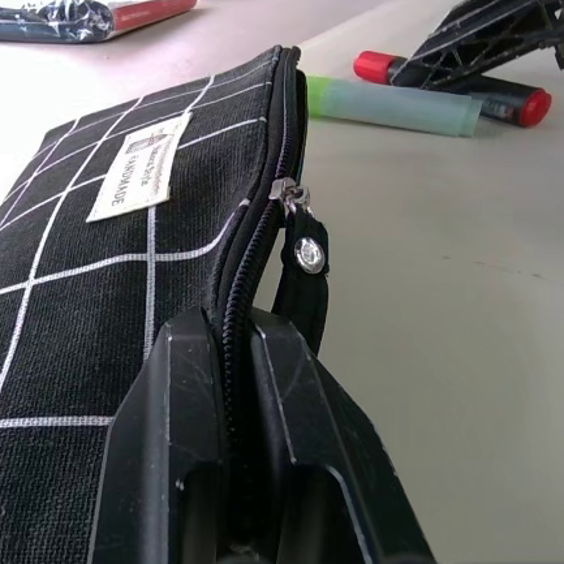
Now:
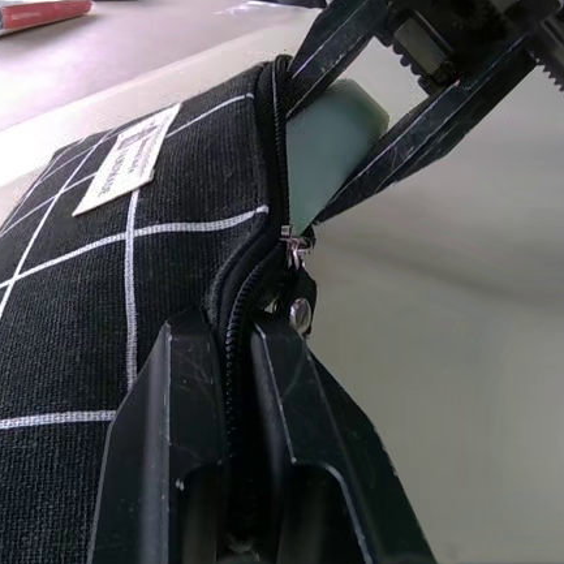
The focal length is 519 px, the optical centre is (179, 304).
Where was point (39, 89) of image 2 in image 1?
[147, 87]
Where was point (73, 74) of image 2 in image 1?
[181, 70]
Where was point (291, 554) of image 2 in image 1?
on the gripper
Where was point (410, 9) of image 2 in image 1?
out of view
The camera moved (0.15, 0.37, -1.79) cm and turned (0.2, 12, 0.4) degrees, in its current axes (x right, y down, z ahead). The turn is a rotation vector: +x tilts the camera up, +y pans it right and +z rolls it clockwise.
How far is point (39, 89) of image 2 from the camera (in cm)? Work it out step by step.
Match in image 1: (147, 87)
Lens distortion: small
With the camera's turn undone = (147, 87) rotated by (-0.2, -12, -0.4) degrees = (33, 82)
Disparity in y = 82 - 89 = -7 px, too small to triangulate
Depth ≈ 35.5 cm
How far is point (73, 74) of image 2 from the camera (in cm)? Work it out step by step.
Match in image 1: (181, 70)
Lens distortion: small
With the camera's turn undone = (181, 70) rotated by (-0.2, -12, -0.4) degrees = (69, 67)
Disparity in y = 67 - 74 = -7 px, too small to triangulate
Depth ≈ 37.9 cm
